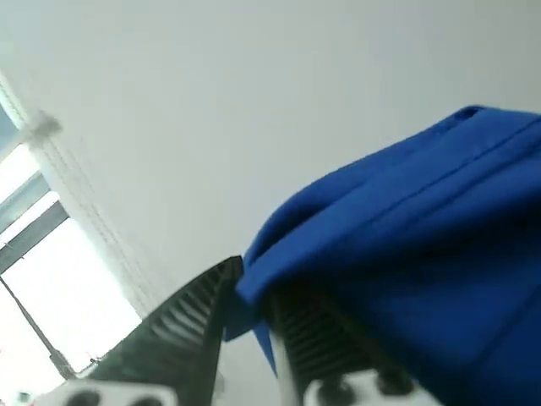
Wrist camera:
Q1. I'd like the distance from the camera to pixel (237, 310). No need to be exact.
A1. About 12 centimetres.

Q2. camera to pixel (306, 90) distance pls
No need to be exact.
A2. About 45 centimetres.

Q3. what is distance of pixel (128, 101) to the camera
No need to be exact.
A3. About 58 centimetres.

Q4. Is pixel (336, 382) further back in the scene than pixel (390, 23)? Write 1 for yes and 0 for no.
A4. 0

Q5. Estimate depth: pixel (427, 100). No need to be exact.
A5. About 39 centimetres.

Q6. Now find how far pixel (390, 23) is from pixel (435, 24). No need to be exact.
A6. About 4 centimetres.

